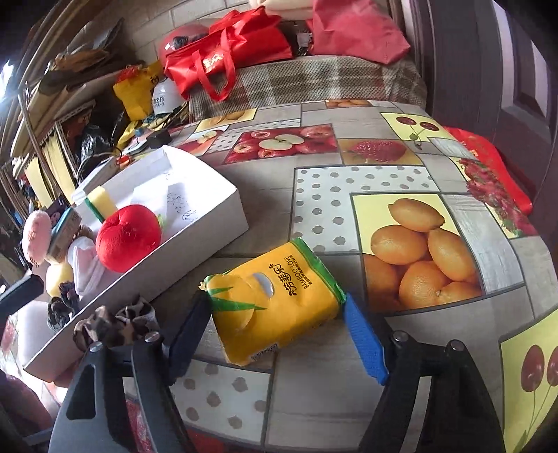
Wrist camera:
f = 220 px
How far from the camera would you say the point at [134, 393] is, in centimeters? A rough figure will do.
10 centimeters
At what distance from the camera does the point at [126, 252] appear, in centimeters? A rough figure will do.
14 centimeters
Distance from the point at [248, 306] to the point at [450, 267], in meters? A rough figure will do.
0.15 meters
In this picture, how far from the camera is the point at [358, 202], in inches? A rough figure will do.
7 inches
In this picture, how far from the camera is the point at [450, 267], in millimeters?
121 millimeters
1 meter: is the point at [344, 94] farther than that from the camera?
No
